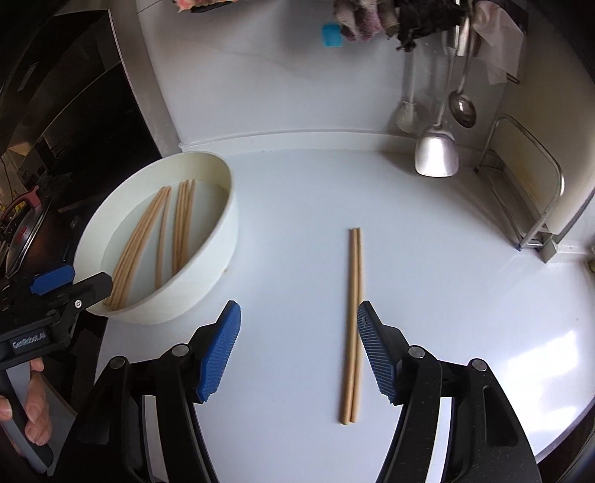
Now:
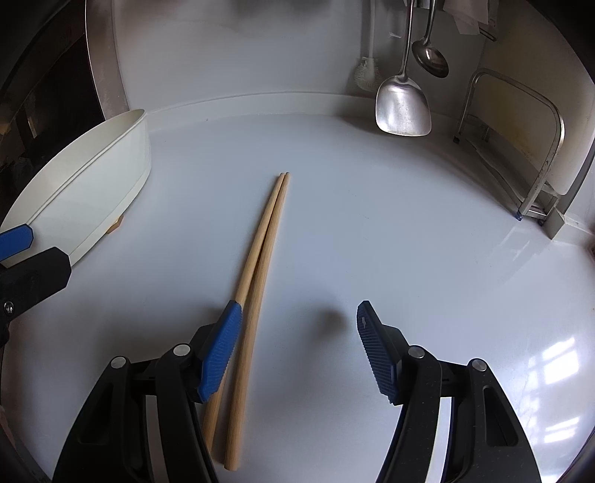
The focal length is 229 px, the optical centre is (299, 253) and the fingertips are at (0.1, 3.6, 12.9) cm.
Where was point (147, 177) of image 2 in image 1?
[238, 223]
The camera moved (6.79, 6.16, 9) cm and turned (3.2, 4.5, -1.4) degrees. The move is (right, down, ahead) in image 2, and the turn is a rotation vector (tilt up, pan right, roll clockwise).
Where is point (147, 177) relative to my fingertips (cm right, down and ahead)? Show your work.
Match in image 1: (238, 223)
Lens distortion: too large to triangulate
Depth by eye ≈ 21.6 cm
Right of the camera ≈ -17.9 cm
Down from the camera ≈ -9.0 cm
From the fingertips = (right, down, depth) - fingertips = (-17.9, -9.0, 21.6) - (0.1, 3.6, 12.9) = (-18.0, -12.6, 8.7) cm
Between the fingers? no
